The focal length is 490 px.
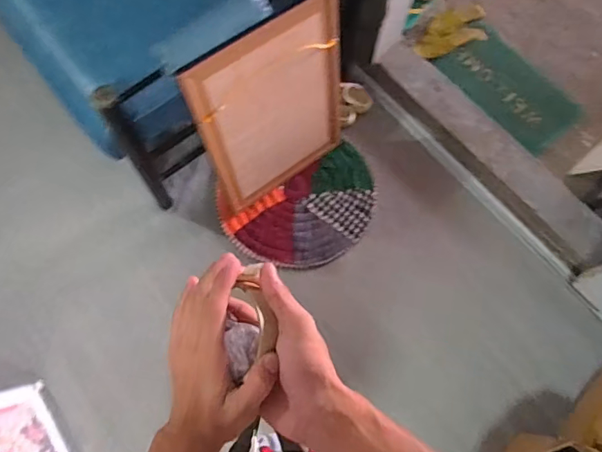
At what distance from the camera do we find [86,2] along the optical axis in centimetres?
124.7

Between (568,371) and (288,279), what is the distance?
0.820 meters

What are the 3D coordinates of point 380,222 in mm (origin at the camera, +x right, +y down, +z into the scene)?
(240, -15, 1500)

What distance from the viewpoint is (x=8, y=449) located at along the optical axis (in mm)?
1117

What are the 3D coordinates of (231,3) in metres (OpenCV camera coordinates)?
(-0.153, -0.485, 1.029)

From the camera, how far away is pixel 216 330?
37.5 centimetres

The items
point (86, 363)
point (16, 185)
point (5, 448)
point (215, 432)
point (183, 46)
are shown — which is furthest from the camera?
point (16, 185)

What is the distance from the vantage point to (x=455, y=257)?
1.468 m

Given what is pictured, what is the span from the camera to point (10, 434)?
45.03 inches

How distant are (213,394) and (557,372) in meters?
1.325

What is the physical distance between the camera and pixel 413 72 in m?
1.596

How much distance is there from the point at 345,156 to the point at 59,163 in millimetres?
893

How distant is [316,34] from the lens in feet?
3.777

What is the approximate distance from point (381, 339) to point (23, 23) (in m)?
1.304

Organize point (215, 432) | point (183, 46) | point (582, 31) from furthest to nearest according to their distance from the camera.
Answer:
1. point (582, 31)
2. point (183, 46)
3. point (215, 432)

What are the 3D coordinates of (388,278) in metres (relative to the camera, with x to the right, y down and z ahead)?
(0.257, 0.151, 1.464)

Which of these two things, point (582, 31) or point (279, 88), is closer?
point (279, 88)

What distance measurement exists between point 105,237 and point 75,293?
0.180m

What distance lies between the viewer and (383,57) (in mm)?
1579

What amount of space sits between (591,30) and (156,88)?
5.392ft

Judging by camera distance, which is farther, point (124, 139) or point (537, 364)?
point (537, 364)

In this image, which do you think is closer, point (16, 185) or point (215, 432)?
point (215, 432)

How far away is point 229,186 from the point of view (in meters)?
1.378
